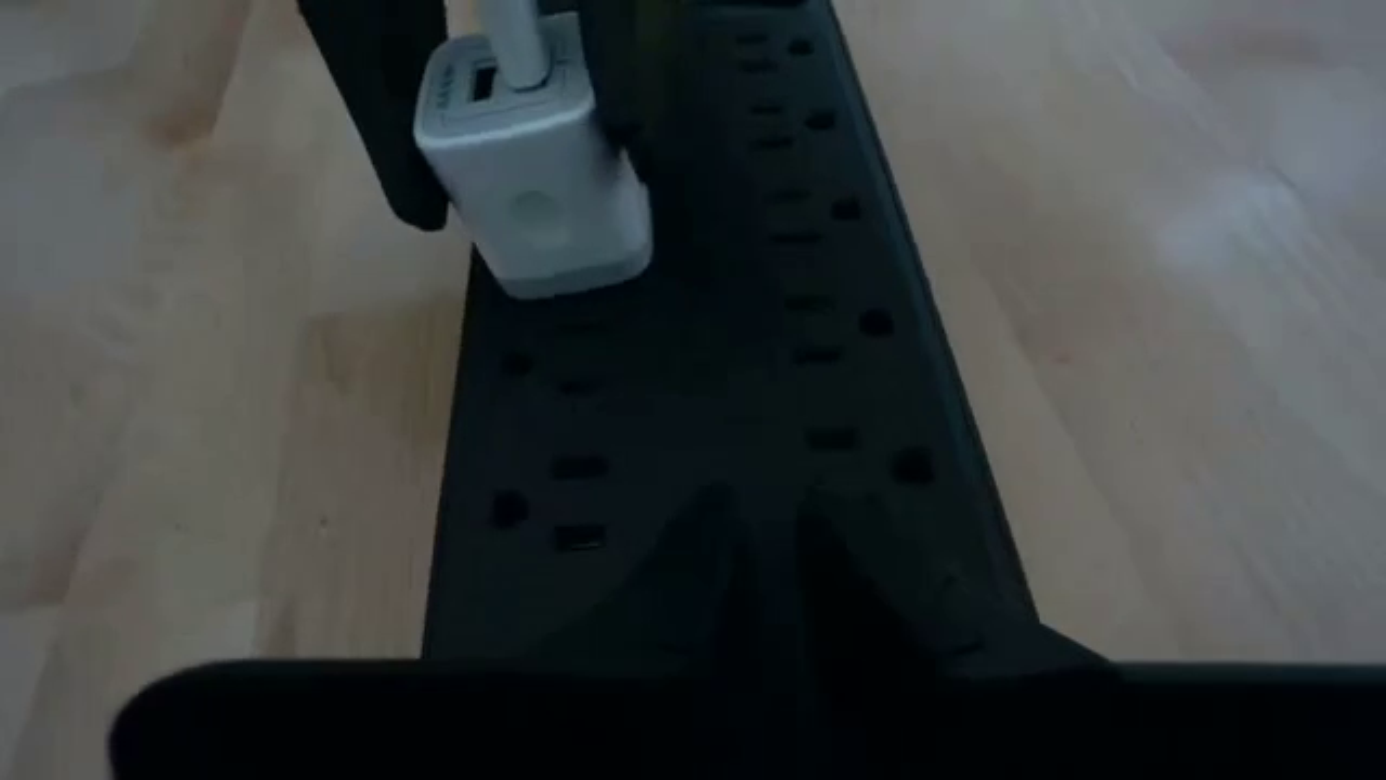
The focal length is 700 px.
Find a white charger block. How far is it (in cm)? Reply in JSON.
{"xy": [546, 191], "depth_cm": 12.1}
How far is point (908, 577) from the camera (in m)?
0.073
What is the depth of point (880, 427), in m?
0.119
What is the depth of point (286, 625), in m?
0.129
